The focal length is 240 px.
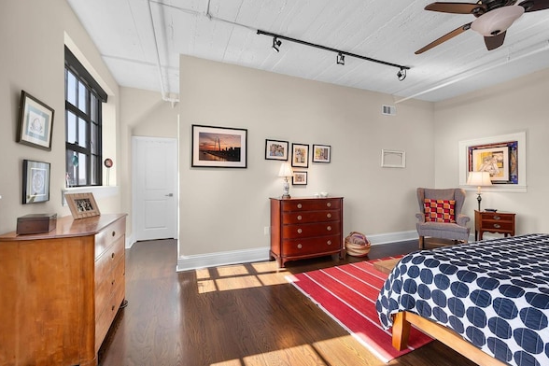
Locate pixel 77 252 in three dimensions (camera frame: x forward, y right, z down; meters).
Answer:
(1.43, -1.18, 0.42)

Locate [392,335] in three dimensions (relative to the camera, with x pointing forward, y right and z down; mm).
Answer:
(1791, 876, 1134)

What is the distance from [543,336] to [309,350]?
4.15 feet

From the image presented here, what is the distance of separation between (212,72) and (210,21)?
87 centimetres

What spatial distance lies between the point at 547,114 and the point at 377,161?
2433mm

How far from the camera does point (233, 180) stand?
358 cm

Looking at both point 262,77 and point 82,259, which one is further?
point 262,77

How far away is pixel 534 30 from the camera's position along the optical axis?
2.75 m

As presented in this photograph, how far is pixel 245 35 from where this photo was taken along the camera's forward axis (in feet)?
9.31

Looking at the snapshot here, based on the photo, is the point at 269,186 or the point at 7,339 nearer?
the point at 7,339

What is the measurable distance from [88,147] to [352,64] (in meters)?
4.09

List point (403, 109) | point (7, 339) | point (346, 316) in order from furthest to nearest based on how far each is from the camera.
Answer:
1. point (403, 109)
2. point (346, 316)
3. point (7, 339)

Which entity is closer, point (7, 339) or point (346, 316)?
point (7, 339)

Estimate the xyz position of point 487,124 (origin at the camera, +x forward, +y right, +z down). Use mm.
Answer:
(4374, 3854, -1056)

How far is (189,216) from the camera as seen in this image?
3.33m

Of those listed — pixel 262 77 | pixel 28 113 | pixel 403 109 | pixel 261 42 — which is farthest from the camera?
pixel 403 109

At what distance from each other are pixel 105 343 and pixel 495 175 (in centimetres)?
587

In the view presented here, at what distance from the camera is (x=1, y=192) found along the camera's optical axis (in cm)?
145

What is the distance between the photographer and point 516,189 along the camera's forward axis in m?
3.99

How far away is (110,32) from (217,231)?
274cm

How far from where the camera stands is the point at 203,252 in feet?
11.1

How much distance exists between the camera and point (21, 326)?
1331 mm

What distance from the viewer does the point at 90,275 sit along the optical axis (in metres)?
1.45
